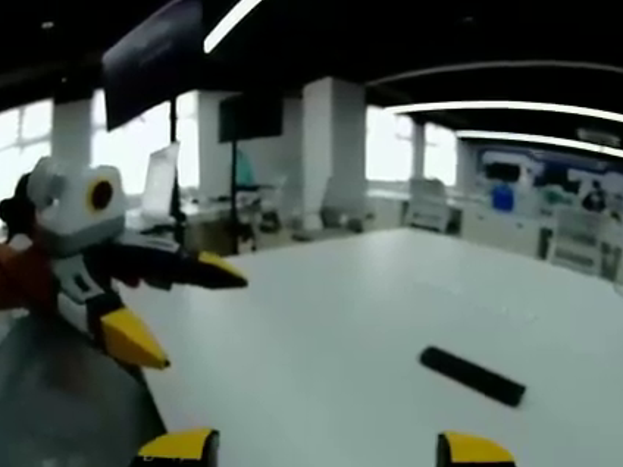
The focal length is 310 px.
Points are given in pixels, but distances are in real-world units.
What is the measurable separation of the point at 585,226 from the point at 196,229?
314.2cm

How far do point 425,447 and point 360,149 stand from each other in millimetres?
4471

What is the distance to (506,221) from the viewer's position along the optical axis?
8.062 feet

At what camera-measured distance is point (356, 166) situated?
4.412 metres

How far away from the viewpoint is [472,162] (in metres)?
4.712

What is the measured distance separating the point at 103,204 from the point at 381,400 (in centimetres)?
33.3

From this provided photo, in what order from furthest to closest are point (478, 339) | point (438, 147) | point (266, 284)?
point (438, 147), point (266, 284), point (478, 339)

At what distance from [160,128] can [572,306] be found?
4022 mm

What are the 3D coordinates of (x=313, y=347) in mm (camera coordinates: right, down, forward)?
(3, 159, 414)

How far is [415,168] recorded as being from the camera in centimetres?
490.2

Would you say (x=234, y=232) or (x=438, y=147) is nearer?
(x=234, y=232)

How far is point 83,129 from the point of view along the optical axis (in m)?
2.833

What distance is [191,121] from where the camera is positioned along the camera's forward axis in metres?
3.652

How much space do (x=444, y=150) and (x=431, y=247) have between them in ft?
14.881

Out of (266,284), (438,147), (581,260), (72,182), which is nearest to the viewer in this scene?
(72,182)

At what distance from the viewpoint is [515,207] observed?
295.3 cm

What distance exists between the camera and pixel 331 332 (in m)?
0.457

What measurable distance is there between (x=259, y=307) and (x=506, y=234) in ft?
8.756

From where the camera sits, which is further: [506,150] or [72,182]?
[506,150]

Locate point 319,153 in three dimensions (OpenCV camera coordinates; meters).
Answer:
(0.107, -1.129, 4.268)

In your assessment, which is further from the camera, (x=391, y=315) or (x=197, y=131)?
(x=197, y=131)

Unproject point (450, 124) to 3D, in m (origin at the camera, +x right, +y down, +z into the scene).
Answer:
(2.388, -2.011, 4.869)

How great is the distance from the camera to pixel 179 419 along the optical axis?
0.261m
